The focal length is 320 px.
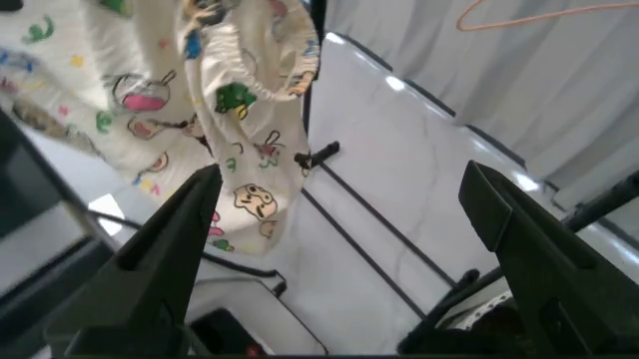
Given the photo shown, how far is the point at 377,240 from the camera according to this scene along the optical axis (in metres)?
1.19

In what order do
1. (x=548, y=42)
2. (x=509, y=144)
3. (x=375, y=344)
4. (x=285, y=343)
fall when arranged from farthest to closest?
(x=509, y=144) → (x=548, y=42) → (x=375, y=344) → (x=285, y=343)

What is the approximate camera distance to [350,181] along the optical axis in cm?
132.3

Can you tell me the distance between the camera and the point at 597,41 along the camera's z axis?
41.67 inches

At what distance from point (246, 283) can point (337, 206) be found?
0.53 m

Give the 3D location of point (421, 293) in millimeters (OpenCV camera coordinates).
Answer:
(354, 390, 1093)

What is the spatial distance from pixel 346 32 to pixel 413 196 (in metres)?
1.07

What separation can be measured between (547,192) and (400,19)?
1025mm

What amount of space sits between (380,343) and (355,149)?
30.40 inches

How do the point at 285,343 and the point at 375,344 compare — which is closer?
the point at 285,343

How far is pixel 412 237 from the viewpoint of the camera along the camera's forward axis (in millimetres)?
1210

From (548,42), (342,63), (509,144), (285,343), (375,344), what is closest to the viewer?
(285,343)

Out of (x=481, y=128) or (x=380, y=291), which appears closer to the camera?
(x=380, y=291)

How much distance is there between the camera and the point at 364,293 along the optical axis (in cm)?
107.7

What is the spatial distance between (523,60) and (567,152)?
400 millimetres

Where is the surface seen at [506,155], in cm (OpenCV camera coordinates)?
(87.0, -11.0, 147.7)

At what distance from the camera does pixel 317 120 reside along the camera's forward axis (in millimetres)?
1496

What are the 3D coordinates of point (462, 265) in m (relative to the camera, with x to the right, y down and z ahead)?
(0.528, 0.316, 1.169)

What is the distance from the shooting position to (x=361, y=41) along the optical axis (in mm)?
1791

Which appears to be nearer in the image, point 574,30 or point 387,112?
point 574,30

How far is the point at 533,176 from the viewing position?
139.9cm

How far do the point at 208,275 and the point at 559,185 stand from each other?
1436 mm

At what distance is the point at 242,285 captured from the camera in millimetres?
824
